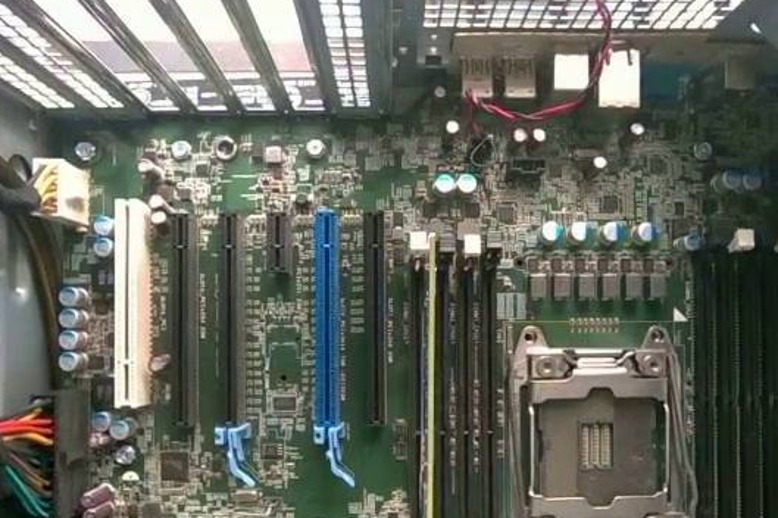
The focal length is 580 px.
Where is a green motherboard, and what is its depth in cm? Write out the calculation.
Location: (452, 277)
Edges: (152, 388), (770, 379)
Apparent size = sqrt((770 - 152)**2 + (388 - 379)**2) = 618 px
Real size ~ 27.0 cm
Depth = focal length * real size / apparent size = 580 * 27.0 / 618 = 25.3 cm
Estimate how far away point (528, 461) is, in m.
0.25
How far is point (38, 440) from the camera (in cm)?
22.0
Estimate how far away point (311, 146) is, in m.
0.25
